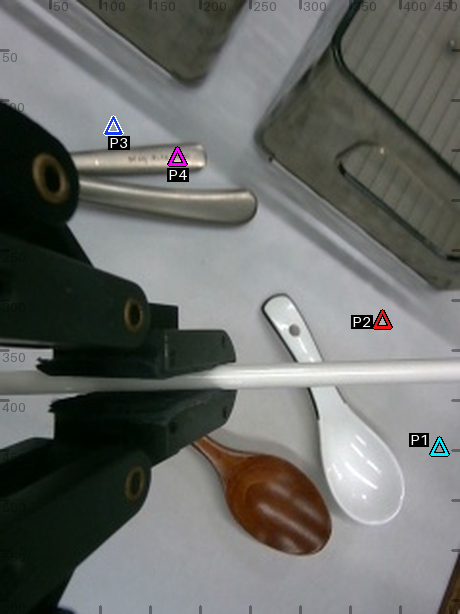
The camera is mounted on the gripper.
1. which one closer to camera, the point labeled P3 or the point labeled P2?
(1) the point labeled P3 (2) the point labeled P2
1
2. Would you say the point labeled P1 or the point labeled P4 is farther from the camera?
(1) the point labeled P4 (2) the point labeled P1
2
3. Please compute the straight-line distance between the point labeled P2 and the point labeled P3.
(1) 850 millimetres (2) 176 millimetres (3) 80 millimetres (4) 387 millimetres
2
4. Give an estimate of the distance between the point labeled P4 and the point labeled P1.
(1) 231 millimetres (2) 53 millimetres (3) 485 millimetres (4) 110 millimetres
1
